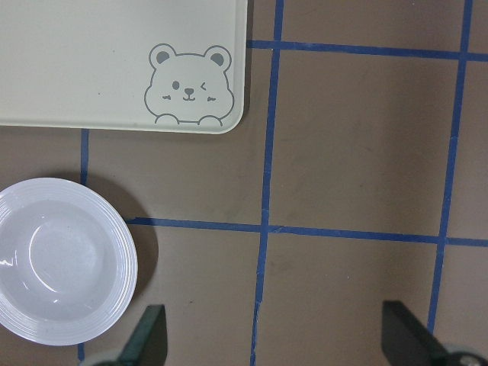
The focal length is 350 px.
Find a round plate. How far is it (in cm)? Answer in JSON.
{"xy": [69, 258], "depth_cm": 47.7}
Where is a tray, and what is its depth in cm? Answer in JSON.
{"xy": [149, 65], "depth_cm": 45.2}
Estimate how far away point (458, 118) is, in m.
0.454
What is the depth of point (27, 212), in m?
0.455
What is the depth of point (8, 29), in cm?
45.0
